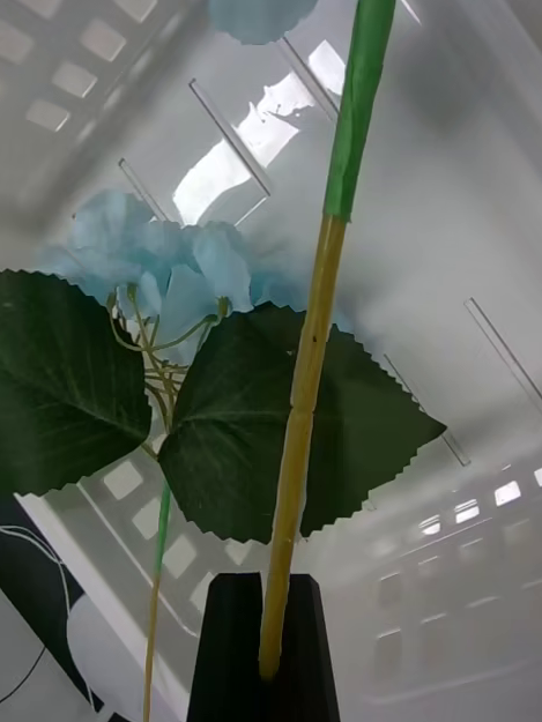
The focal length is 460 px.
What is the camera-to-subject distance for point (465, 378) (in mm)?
231

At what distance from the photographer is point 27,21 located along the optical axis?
0.19 meters

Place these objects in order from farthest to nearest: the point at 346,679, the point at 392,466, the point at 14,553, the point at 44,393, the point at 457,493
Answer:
the point at 14,553, the point at 457,493, the point at 346,679, the point at 44,393, the point at 392,466

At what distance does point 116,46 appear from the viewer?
0.22 metres

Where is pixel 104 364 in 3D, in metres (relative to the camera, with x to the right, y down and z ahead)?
(-0.072, 0.001, 0.195)

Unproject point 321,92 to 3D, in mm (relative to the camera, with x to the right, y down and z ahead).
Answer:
(25, -132, 221)

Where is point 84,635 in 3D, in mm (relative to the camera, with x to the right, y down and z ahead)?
(-574, 851, 1381)

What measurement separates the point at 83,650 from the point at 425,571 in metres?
1.55

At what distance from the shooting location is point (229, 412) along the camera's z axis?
0.17 m

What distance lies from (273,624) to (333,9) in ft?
0.83

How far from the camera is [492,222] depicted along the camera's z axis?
0.21m

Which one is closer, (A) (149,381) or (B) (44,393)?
(B) (44,393)

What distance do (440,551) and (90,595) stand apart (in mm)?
179

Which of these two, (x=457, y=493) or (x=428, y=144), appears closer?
(x=428, y=144)

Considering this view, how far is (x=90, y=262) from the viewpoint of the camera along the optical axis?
0.19m

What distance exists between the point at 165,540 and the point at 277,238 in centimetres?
17.0

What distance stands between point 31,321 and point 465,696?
224 millimetres

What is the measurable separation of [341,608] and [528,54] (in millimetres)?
276

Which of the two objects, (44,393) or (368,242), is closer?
(44,393)

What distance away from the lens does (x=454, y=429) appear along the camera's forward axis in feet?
0.79

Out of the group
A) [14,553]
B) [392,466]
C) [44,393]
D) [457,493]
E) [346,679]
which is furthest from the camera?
[14,553]

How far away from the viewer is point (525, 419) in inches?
9.00

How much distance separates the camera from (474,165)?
20.6 centimetres
